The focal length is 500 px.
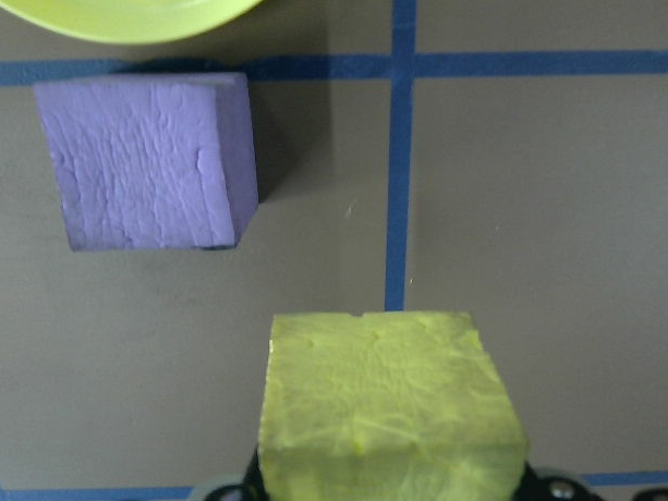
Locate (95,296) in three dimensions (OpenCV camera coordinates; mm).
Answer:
(-119, 23, 253)

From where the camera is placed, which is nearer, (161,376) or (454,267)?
(454,267)

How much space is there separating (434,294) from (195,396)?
14.1 cm

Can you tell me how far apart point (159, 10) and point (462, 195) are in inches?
5.84

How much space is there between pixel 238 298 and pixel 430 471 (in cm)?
16.1

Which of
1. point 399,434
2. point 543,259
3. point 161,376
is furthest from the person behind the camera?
point 161,376

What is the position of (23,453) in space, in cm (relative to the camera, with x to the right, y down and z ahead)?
(-17.9, 11.7, 29.2)

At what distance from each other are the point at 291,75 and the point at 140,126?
75 millimetres

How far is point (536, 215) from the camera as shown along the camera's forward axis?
9.36 inches

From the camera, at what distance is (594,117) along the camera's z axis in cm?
22.1

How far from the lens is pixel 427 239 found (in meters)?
0.24

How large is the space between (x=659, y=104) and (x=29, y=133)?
10.90 inches

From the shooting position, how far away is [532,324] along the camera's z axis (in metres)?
0.26

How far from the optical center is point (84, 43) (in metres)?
0.21

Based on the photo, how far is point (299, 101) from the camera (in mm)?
218

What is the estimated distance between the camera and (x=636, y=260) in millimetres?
247

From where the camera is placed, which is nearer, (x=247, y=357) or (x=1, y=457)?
(x=247, y=357)

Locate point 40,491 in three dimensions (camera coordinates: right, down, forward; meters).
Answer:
(-0.176, 0.145, 0.303)

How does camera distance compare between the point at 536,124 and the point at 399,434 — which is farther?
the point at 536,124

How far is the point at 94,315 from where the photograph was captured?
0.845 ft

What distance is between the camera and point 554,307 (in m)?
0.26

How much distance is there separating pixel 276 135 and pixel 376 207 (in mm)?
56

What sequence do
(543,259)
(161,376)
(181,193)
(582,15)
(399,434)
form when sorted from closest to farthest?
(399,434) < (181,193) < (582,15) < (543,259) < (161,376)
